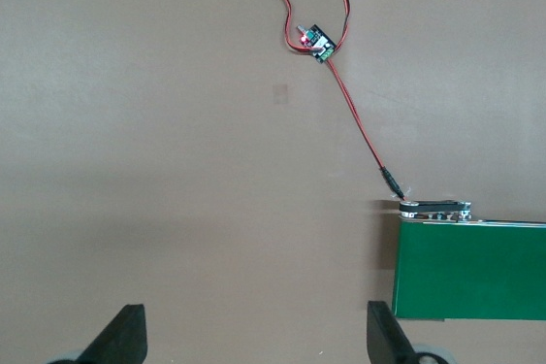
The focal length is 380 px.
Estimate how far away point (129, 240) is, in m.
0.598
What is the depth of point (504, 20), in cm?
58.8
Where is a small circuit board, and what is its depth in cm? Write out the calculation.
Pixel: (312, 38)
Endpoints: (300, 26), (329, 55)
Apparent span = √((329 - 300)² + (55 - 26)²) = 41 px
Real span ≈ 6.3 cm
Distance from the camera = focal length × real span / apparent span = 380 × 6.3 / 41 = 58.4 cm
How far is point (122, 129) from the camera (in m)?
0.576
